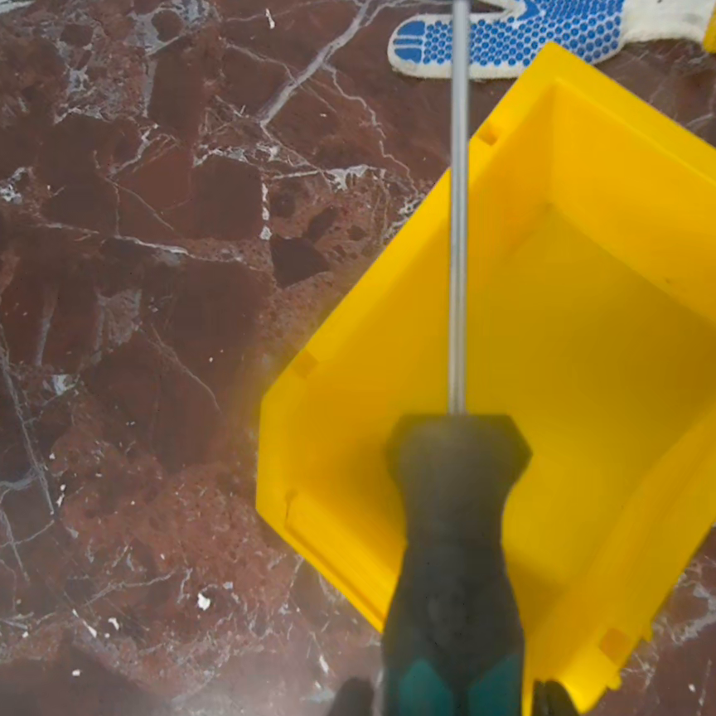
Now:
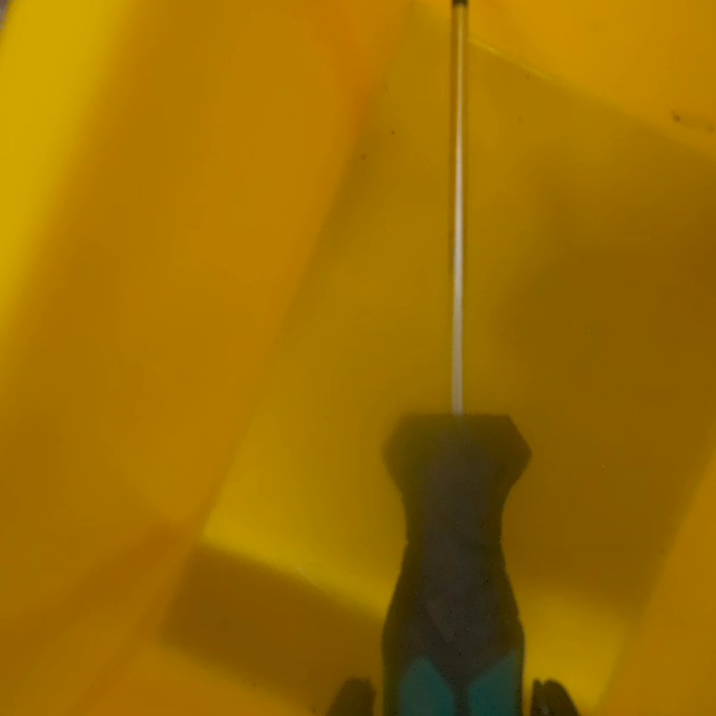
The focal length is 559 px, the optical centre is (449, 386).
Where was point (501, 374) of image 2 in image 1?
[599, 397]
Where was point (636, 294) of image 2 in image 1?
[677, 362]
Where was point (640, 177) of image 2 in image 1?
[680, 303]
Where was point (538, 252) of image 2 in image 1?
[623, 336]
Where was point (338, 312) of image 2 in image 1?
[514, 356]
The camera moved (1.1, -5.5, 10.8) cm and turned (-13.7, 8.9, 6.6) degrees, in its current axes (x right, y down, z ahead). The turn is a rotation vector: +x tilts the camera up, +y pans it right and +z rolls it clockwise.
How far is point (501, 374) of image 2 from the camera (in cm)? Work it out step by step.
Same point in image 1: (599, 397)
Lens distortion: small
With the camera's turn undone = (599, 397) rotated by (13.7, -8.9, -6.6) degrees = (504, 250)
Shift in y = 250 - 374 = -124 px
Pixels from centre = 250 - 386 = -136 px
Depth = (focal length * move down - pixels from centre * move ahead) / shift = (559 * (-5.5) - (-136) * 10.8) / (-124) = (-3074.5 - (-1468.8)) / (-124) = -1605.7 / (-124) = 12.9 cm
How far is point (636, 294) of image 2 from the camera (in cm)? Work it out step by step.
Same point in image 1: (677, 362)
Lens distortion: small
With the camera's turn undone = (677, 362) rotated by (13.7, -8.9, -6.6) degrees = (577, 207)
Shift in y = 207 - 294 = -87 px
Pixels from centre = 207 - 386 = -179 px
Depth = (focal length * move down - pixels from centre * move ahead) / shift = (559 * (-5.5) - (-179) * 10.8) / (-87) = (-3074.5 - (-1933.2)) / (-87) = -1141.3 / (-87) = 13.1 cm
